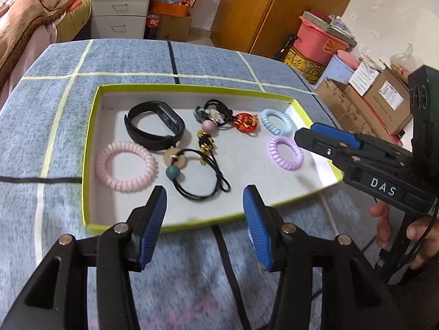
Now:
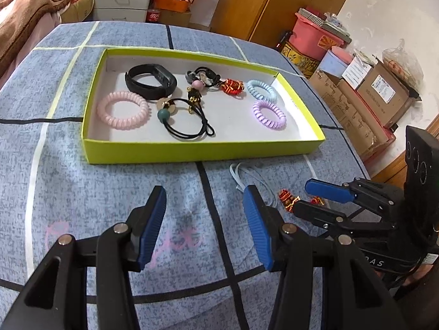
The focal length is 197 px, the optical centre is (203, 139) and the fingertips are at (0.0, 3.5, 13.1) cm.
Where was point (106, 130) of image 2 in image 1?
[109, 194]
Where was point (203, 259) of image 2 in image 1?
[222, 323]
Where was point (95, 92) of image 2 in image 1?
[92, 143]
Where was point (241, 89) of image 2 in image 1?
[255, 125]
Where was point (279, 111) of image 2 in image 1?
[296, 146]
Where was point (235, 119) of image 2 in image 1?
[250, 163]
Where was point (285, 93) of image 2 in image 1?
[301, 122]
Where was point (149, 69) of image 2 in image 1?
[152, 107]
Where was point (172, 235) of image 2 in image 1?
[191, 305]
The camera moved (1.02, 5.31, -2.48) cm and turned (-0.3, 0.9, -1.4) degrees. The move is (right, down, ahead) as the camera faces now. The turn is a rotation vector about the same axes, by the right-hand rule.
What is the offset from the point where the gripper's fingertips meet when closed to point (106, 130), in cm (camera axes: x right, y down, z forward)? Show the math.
Same point in image 1: (109, 194)
Lens distortion: too large to triangulate
Depth ≈ 17.4 cm
Right of the camera ≈ -9.5 cm
Down from the camera ≈ -0.8 cm
From the fingertips = (right, down, depth) - fingertips = (-9.5, -0.8, 17.4) - (0.0, 3.5, 13.1) = (-9.5, -4.3, 4.3) cm
Between the fingers? no
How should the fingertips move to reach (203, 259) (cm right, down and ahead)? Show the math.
Same point in image 1: (222, 323)
Lens distortion: too large to triangulate
Depth ≈ 12.9 cm
Right of the camera ≈ -0.1 cm
Down from the camera ≈ 9.0 cm
From the fingertips = (right, down, depth) - fingertips = (-0.1, 9.0, 12.9) - (0.0, 3.5, 13.1) = (-0.1, 5.5, -0.2) cm
Between the fingers? no
